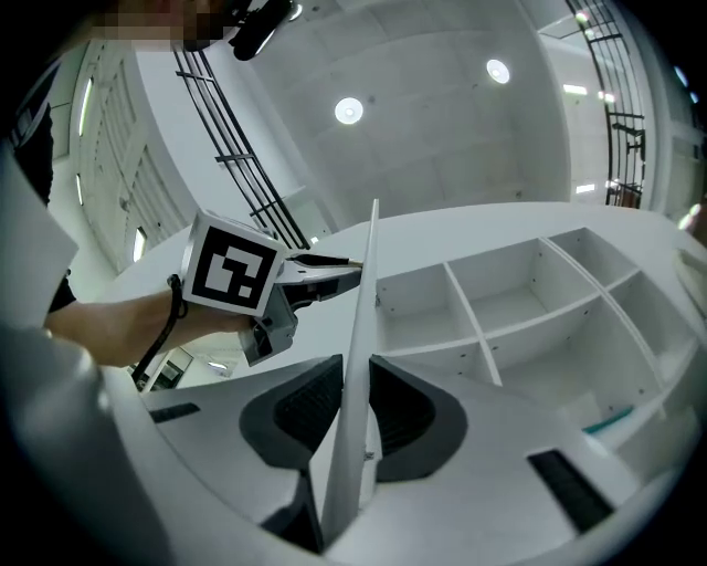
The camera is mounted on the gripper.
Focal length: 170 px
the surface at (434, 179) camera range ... 375.1 centimeters.
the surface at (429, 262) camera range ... 99.3 centimeters.
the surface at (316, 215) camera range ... 449.9 centimeters.
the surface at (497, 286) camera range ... 56.5 centimeters.
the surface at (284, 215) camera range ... 231.0 centimeters.
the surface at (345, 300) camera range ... 104.4 centimeters.
